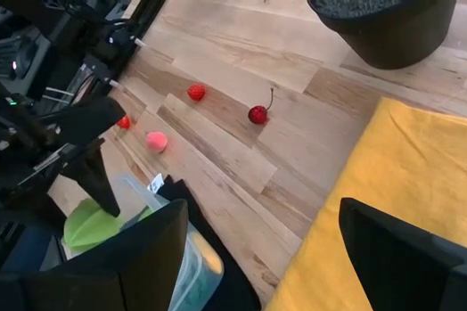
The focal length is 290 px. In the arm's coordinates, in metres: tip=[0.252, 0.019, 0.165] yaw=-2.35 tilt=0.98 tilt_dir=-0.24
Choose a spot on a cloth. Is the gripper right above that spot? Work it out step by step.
Cloth: at (431, 170)
Spot straight below the gripper: (385, 255)
Error right in the image ≈ 0.048 m
Error up in the image ≈ 0.061 m
Image right, in the arm's axes = (cos(yaw), sin(yaw)) = (cos(-2.35), sin(-2.35)) = (-0.703, -0.711)
Image up, in the arm's axes = (-sin(yaw), cos(yaw)) = (0.711, -0.703)
Move = error right × image right + error up × image up = 0.048 × (-0.703, -0.711) + 0.061 × (0.711, -0.703) = (0.010, -0.077) m
Goal = tip + move = (0.252, 0.019) + (0.010, -0.077) = (0.262, -0.058) m
Distance to move = √(0.010² + (-0.077)²) = 0.078 m
Lined up (within 0.02 m)? 0.078 ≥ 0.02, so no
